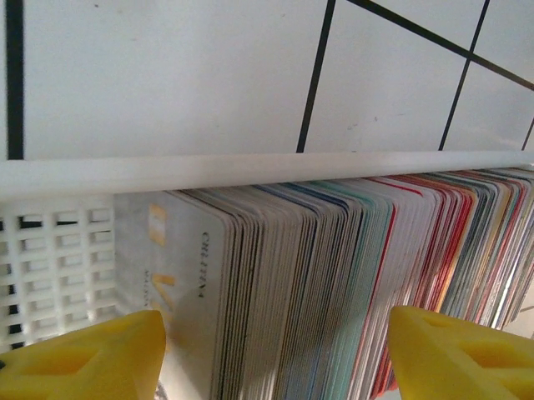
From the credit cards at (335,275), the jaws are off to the left as seen in the photo.
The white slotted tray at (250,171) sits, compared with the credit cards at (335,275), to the left in the photo.
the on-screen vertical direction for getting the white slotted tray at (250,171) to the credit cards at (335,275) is down
